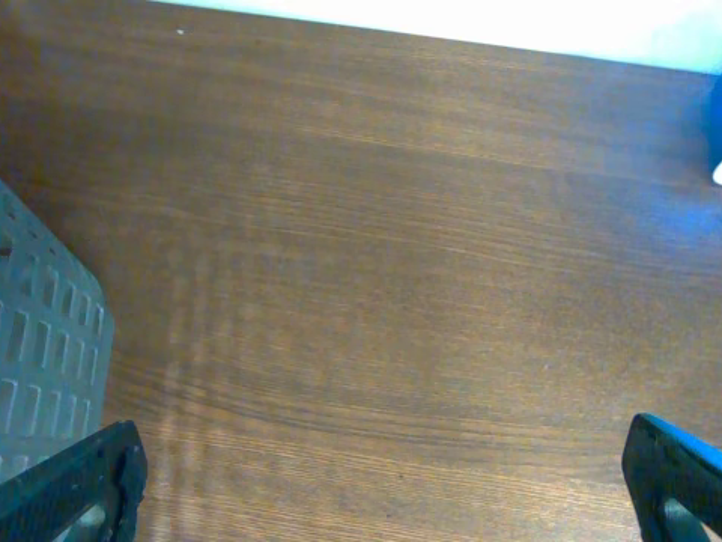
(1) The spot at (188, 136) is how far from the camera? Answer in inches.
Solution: Around 19.3 in
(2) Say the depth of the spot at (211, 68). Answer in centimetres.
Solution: Around 52.0 cm
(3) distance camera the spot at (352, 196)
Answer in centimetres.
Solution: Around 46.1 cm
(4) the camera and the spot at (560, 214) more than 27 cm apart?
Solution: Yes
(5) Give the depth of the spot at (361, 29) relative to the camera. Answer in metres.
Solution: Around 0.537 m
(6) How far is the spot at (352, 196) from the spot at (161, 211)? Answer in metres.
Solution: Around 0.177 m
